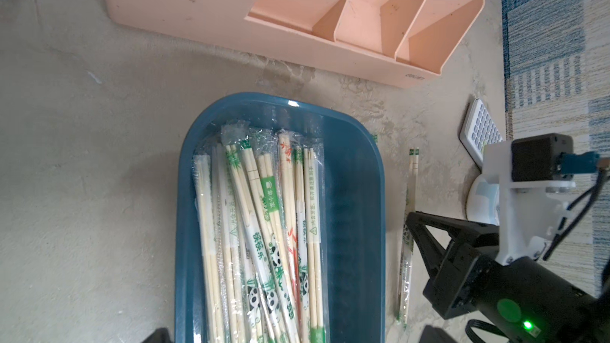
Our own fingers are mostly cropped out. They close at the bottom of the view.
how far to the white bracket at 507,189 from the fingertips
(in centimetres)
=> About 20.0 centimetres straight-line.
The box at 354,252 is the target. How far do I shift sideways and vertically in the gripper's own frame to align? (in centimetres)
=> In the gripper frame, pointing the fingers straight at the box at 354,252 calls for a shift of 5.0 centimetres to the right and 6.4 centimetres down.
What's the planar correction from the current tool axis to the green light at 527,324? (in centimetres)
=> Shift 16.3 centimetres to the right and 7.0 centimetres down.
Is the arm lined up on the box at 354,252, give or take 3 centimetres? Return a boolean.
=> False
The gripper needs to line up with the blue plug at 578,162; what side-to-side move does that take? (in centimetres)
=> Probably 20.0 centimetres to the right.
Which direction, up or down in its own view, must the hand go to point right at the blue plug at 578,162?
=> Up, in its own frame.
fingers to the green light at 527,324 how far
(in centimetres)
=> approx 18.8 centimetres
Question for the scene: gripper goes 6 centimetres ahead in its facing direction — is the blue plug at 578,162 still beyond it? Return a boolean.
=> True
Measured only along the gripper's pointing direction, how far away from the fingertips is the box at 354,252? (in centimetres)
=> The box at 354,252 is 13.1 centimetres ahead.
